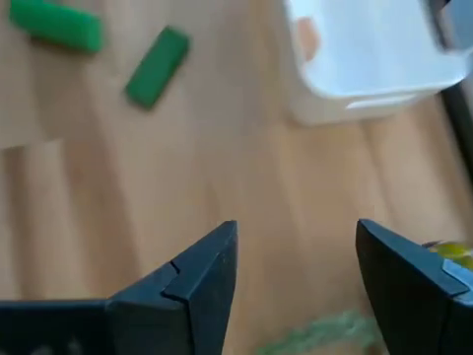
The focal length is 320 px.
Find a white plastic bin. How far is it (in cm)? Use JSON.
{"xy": [380, 64], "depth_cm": 33.3}
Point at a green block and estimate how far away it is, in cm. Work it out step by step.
Pixel: (167, 53)
Endpoints: (135, 102), (180, 32)
Size in pixels = √((180 - 135)² + (102 - 32)²) = 83 px
Real size ≈ 7.5 cm
Depth = focal length × real size / size in pixels = 320 × 7.5 / 83 = 28.9 cm
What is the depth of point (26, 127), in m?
0.260
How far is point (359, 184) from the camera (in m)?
0.307
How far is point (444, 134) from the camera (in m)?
0.335
